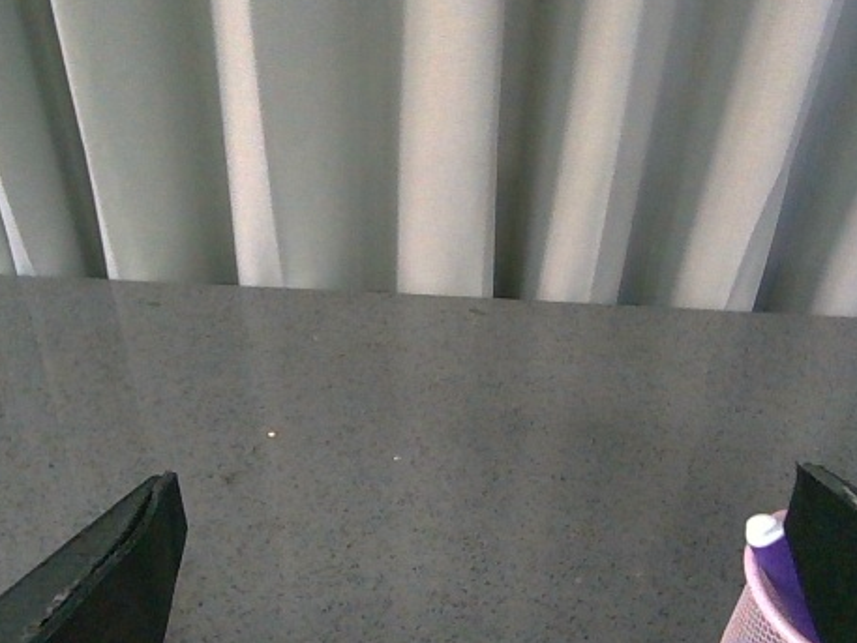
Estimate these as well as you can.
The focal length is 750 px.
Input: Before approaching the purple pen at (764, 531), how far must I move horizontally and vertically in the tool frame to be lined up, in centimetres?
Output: 13.0 right and 13.9 down
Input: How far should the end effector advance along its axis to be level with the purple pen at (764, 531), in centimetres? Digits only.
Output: 13.5
